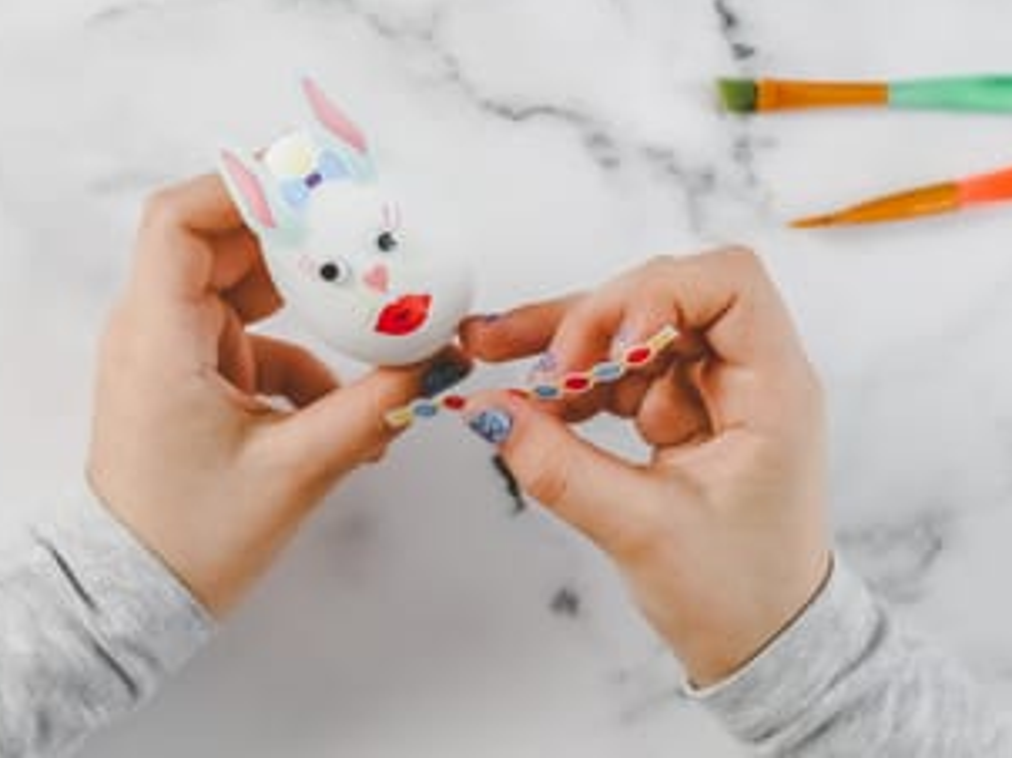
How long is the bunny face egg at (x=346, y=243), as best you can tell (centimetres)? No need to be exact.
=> 5
